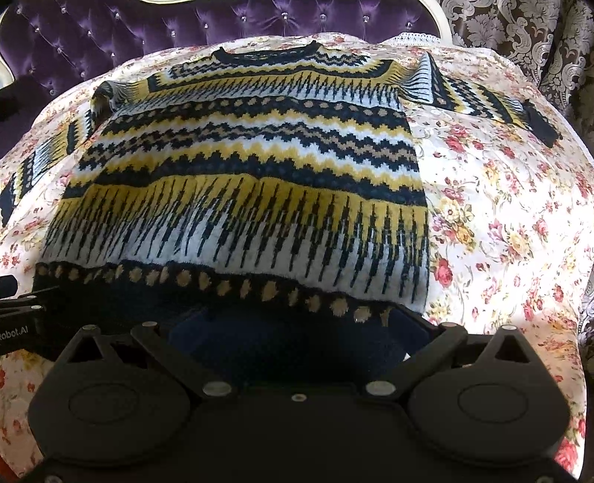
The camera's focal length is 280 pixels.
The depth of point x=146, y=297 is 15.8 centimetres.
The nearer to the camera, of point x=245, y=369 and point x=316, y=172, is point x=245, y=369.
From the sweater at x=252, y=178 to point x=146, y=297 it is 11.6 centimetres.
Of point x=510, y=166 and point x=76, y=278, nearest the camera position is point x=76, y=278.
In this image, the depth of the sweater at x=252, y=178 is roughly 20.5 centimetres.
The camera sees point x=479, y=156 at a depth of 23.9 centimetres.
